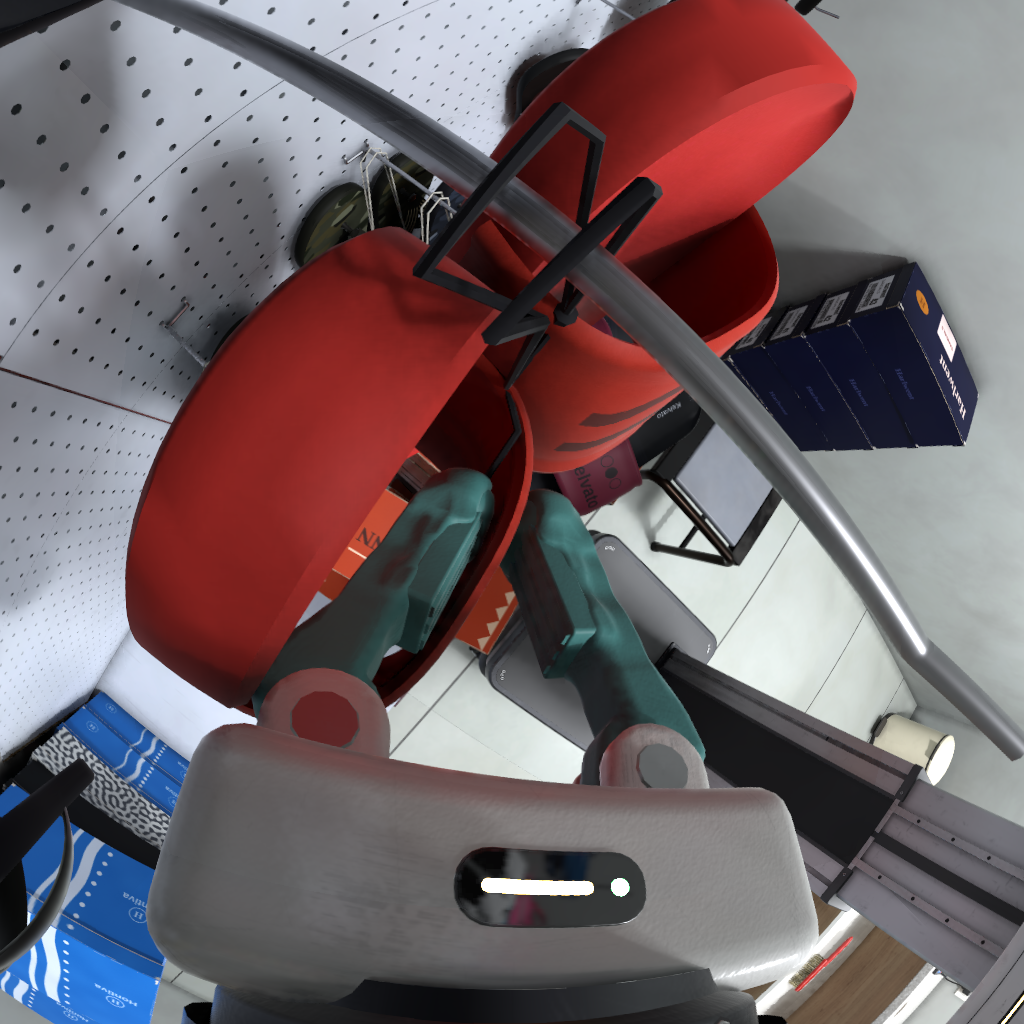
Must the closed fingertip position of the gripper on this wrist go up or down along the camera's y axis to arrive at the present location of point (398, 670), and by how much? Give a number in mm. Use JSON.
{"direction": "down", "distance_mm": 34}

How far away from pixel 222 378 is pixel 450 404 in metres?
0.093

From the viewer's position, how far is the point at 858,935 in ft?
3.851

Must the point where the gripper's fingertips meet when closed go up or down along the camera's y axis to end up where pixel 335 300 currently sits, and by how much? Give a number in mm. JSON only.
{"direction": "up", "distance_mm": 21}

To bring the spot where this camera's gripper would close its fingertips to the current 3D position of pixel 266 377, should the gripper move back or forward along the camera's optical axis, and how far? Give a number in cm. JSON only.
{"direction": "back", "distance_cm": 8.3}

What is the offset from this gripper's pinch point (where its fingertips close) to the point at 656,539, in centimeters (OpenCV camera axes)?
(39.7, 7.4, 121.5)

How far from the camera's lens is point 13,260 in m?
0.138

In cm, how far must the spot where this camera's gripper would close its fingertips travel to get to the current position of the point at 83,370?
34.6

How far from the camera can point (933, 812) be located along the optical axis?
0.400 meters

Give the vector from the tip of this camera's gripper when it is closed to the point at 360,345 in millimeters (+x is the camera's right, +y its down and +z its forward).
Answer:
(-10, -16, -80)

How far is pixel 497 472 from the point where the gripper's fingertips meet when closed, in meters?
0.011

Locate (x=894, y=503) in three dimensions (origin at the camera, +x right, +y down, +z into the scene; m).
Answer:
(1.048, -0.023, 1.112)

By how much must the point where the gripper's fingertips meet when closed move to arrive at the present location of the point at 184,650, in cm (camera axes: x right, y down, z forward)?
(-3.4, 1.5, -7.4)

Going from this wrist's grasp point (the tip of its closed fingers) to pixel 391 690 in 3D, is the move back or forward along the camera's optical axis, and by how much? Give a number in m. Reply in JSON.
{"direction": "back", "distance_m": 0.029}

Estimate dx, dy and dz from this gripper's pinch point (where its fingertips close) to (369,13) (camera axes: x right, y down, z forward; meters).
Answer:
(-0.086, -0.315, 0.076)

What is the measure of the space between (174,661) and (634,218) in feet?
0.249

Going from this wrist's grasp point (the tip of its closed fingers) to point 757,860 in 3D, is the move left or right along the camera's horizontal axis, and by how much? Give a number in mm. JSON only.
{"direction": "right", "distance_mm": 32}

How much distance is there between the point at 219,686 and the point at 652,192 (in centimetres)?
6.8

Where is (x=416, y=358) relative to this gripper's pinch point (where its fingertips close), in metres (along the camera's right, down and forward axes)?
(-0.005, -0.015, -0.078)

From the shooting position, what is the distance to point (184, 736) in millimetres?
901
